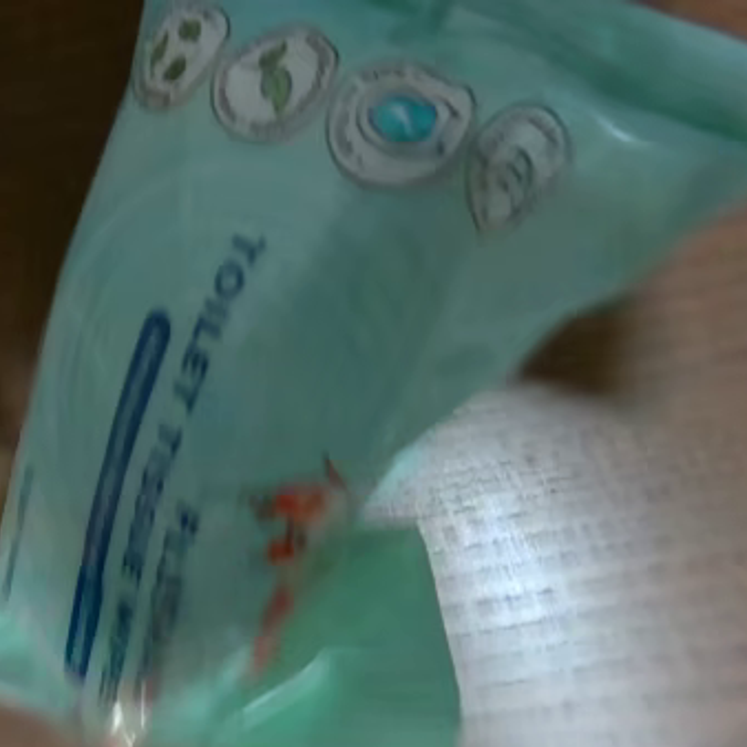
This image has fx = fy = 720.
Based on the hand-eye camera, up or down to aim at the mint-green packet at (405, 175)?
up

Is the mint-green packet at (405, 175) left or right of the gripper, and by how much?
right by 0.4 in

